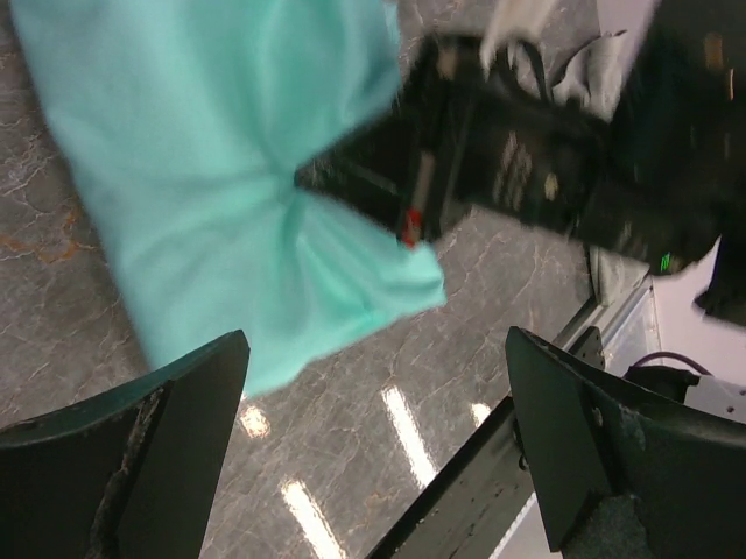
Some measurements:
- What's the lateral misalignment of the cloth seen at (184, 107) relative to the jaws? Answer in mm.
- 92 mm to the left
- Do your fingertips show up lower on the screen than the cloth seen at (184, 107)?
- yes
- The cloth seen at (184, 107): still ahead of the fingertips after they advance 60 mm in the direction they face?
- yes
